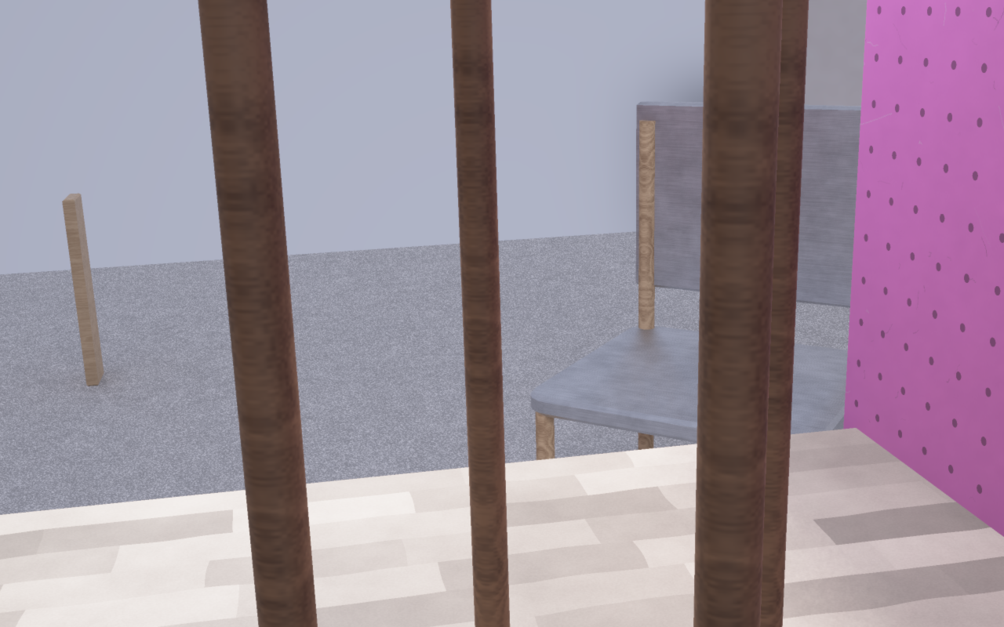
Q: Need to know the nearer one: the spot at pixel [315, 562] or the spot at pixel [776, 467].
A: The spot at pixel [776, 467]
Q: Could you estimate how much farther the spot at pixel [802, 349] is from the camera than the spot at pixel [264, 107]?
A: About 1.700 meters
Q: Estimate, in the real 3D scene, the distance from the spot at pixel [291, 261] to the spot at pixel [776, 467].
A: About 4.521 meters
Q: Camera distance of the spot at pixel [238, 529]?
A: About 0.453 meters
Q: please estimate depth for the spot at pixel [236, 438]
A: About 2.804 meters
